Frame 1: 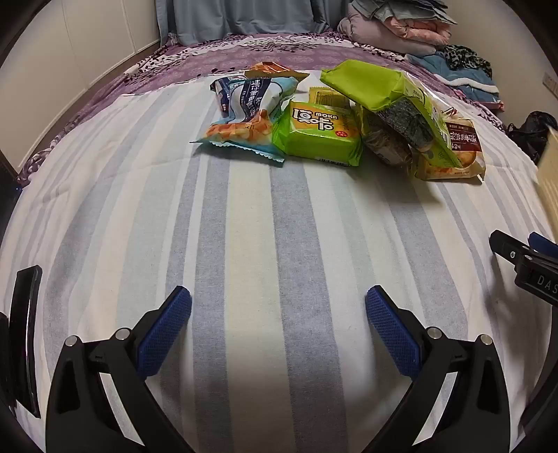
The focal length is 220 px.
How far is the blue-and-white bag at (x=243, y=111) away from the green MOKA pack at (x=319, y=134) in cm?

around 7.6 centimetres

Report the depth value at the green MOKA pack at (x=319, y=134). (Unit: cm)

around 14.9 centimetres

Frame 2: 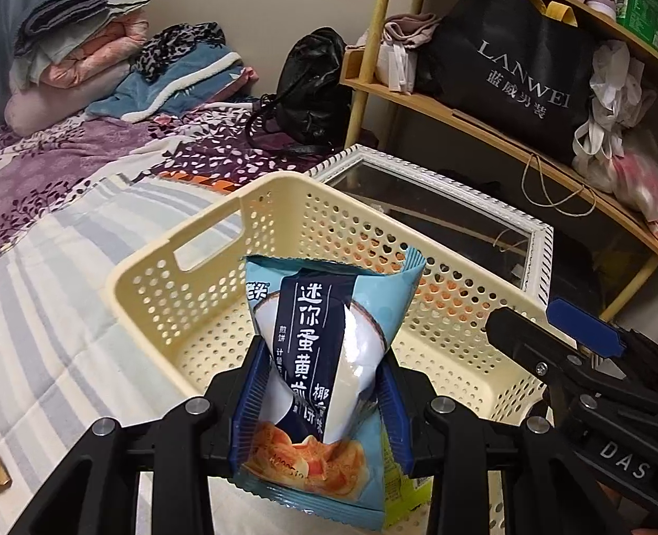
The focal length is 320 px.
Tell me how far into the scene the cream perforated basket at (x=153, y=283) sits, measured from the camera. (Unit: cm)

around 20.9 centimetres

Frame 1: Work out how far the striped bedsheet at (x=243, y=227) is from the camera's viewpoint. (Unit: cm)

around 13.5 centimetres

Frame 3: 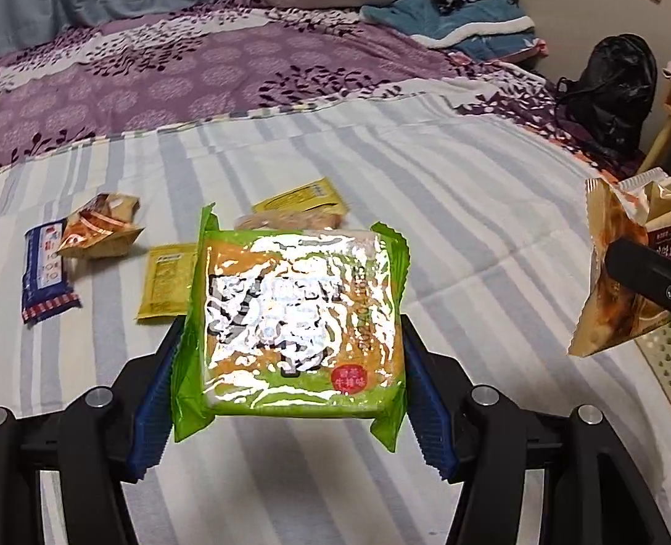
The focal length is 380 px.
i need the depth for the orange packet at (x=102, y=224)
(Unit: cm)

around 28.1 centimetres

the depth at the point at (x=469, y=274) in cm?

around 32.0 centimetres

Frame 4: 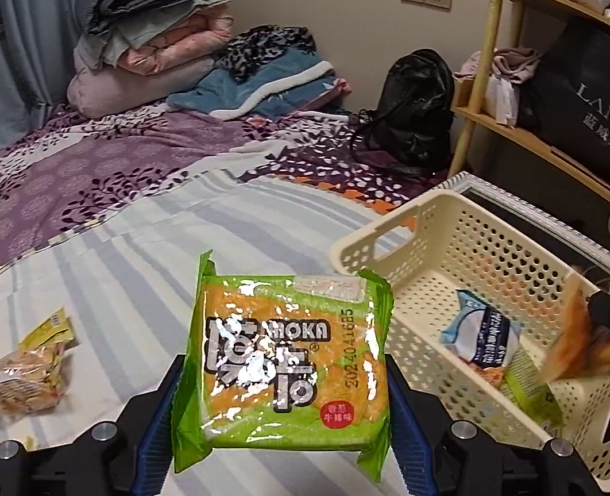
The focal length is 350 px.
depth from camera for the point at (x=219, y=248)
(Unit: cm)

around 44.7 centimetres

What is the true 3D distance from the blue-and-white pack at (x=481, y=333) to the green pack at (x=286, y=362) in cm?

around 21.2 centimetres

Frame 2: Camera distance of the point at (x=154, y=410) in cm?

around 21.4 centimetres

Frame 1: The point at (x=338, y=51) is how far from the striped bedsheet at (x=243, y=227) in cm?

around 99.1 centimetres

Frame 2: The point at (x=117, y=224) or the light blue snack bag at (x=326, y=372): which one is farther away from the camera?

the point at (x=117, y=224)

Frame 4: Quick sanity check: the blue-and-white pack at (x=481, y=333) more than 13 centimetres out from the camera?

yes

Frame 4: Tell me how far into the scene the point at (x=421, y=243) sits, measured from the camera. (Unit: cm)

around 38.0 centimetres

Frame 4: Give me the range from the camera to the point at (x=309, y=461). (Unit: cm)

around 23.7 centimetres

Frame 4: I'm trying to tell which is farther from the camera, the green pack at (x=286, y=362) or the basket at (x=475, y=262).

the basket

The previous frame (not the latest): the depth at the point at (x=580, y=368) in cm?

around 26.5 centimetres

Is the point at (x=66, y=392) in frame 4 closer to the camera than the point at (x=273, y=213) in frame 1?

no

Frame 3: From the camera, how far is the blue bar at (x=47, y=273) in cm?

around 25.2 centimetres

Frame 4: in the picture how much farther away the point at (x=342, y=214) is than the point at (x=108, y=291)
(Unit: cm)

around 12.3 centimetres

